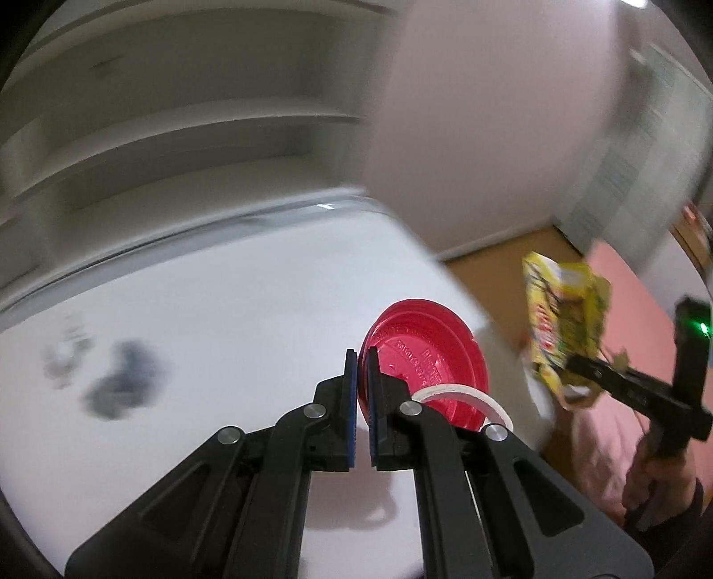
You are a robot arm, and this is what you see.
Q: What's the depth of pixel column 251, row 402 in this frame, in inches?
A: 6.9 in
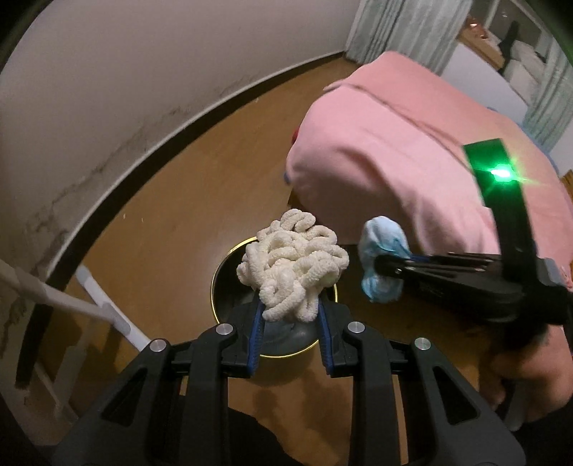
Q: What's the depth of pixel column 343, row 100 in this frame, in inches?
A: 18.1 in
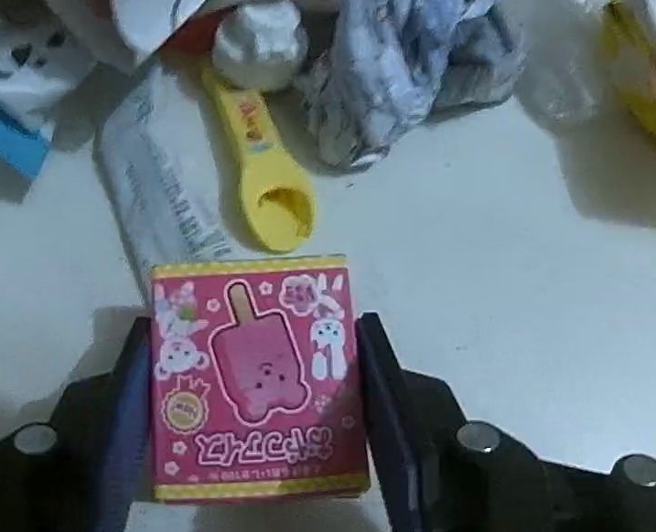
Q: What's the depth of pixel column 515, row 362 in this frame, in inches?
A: 5.8 in
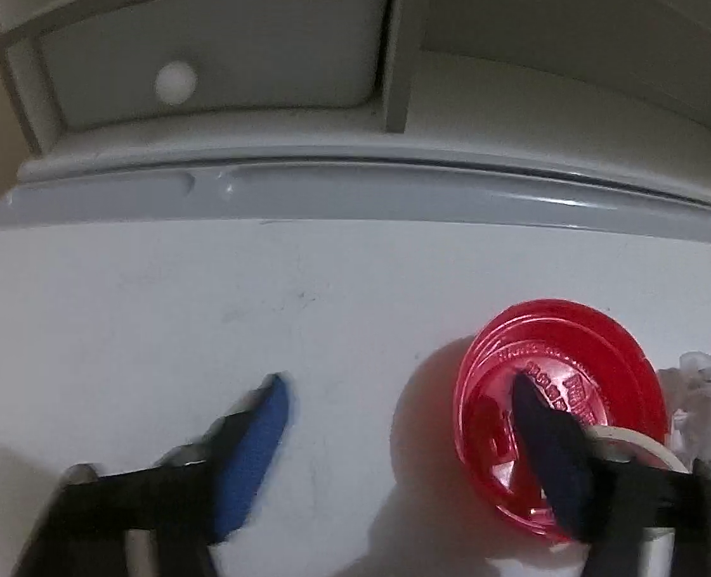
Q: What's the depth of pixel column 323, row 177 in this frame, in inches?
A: 6.7 in
